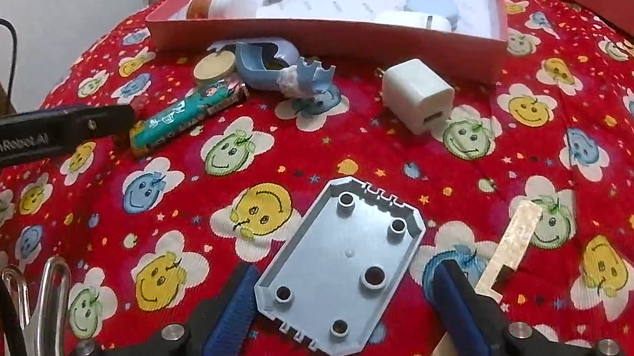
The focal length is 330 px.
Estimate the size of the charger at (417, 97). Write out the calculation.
Real size ≈ 4.2 cm
Edge pixels: (385, 70), (447, 122)
Apparent size = √((447 - 385)² + (122 - 70)²) = 81 px
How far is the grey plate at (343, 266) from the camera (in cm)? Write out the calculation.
Real size ≈ 4.5 cm
Edge pixels: (294, 233), (391, 298)
Apparent size = √((391 - 294)² + (298 - 233)²) = 117 px
Depth = focal length · real size / apparent size = 330 · 4.5 / 117 = 12.7 cm
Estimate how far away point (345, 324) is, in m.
0.109
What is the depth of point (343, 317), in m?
0.112
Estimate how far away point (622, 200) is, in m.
0.125
